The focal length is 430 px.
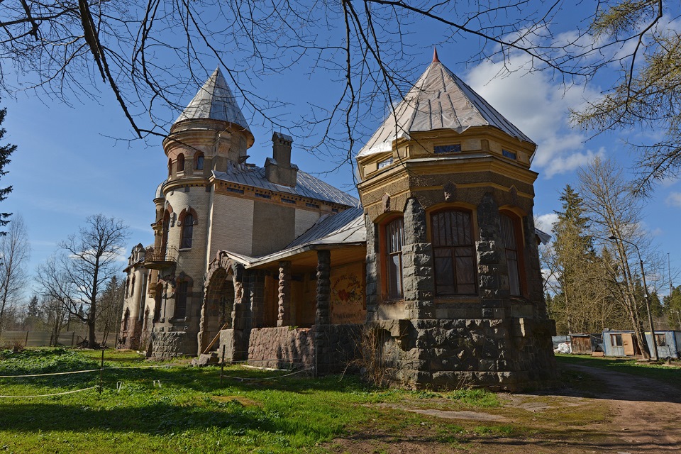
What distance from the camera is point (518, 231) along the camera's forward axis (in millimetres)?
12438

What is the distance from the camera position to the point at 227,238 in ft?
79.3

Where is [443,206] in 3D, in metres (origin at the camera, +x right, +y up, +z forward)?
(2.76, 0.56, 11.61)

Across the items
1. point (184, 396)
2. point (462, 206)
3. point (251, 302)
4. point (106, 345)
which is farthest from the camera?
point (106, 345)

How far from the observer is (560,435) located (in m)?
6.28

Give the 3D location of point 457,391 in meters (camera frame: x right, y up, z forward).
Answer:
(2.64, -3.73, 9.83)

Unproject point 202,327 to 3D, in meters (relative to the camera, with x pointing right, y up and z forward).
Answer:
(-7.15, -5.20, 22.52)

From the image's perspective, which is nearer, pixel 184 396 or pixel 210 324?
pixel 184 396

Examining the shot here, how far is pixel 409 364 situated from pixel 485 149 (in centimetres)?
604

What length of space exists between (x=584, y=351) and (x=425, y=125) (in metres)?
29.1

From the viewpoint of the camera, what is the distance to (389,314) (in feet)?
38.9

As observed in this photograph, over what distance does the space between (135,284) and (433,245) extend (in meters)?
32.1

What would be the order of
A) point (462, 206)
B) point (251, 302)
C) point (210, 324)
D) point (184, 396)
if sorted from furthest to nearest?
point (210, 324)
point (251, 302)
point (462, 206)
point (184, 396)

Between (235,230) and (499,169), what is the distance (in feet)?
53.6

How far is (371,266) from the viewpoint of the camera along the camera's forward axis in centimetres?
1274

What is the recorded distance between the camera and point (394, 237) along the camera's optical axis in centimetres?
1250

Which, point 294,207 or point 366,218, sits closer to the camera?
point 366,218

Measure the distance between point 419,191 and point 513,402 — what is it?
5.53 meters

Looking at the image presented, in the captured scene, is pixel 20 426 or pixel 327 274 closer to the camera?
pixel 20 426

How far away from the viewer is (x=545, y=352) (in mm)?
11312

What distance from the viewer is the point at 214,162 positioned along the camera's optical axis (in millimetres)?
25328

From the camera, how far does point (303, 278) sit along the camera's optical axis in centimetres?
2202

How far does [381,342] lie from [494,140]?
6371mm
